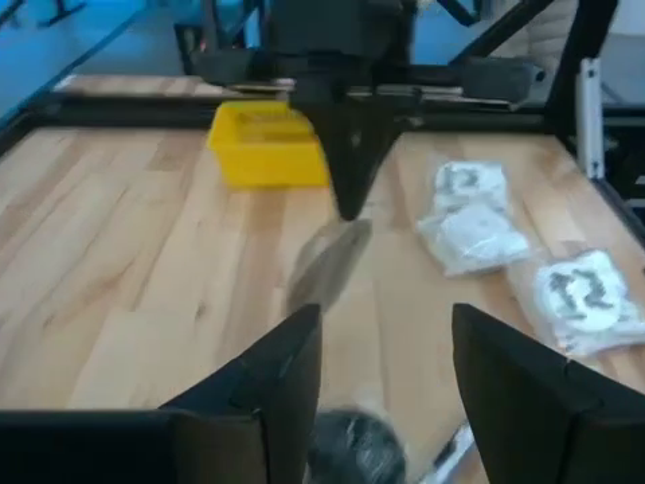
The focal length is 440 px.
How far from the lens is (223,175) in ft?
1.72

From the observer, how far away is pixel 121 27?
11.997 feet

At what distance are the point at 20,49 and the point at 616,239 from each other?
4.14 meters

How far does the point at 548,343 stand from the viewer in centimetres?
33.0

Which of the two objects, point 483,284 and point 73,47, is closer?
point 483,284

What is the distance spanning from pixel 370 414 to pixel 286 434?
0.24 m

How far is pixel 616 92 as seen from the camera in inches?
101.74

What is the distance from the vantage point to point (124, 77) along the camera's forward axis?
29.24 inches

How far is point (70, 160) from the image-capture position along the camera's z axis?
0.55m

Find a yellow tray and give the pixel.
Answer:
(268, 143)

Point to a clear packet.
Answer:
[328, 262]

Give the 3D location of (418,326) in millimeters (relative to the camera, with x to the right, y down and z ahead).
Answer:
(78, 68, 349)

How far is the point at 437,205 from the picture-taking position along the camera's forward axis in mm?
446

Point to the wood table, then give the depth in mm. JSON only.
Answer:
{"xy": [97, 256], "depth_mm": 419}

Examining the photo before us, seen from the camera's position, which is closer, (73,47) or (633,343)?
(633,343)

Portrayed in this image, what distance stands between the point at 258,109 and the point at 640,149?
54.0 centimetres

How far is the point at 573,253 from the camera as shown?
411 millimetres

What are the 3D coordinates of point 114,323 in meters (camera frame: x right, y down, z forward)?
(-0.165, 0.065, 0.358)

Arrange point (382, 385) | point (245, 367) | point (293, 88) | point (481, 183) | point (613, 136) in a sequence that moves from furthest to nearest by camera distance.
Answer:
point (613, 136)
point (481, 183)
point (382, 385)
point (293, 88)
point (245, 367)

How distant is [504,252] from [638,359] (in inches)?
5.20
